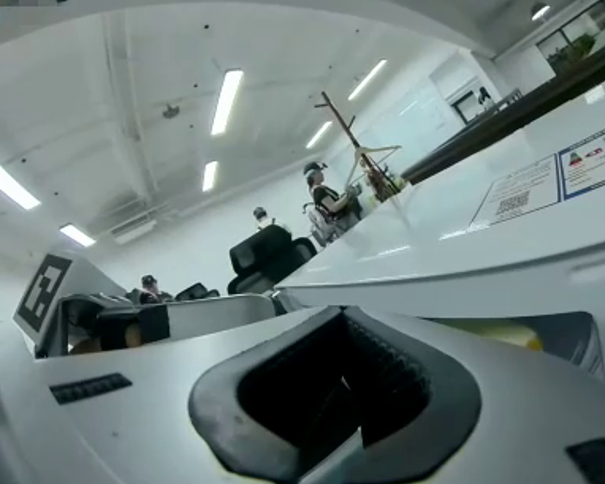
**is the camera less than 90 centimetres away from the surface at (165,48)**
No.

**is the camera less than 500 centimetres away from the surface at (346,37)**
Yes.

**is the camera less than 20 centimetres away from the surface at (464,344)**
Yes.

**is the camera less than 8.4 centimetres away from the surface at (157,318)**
No.

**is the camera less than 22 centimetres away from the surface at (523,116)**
No.

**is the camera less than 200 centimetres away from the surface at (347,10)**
Yes.

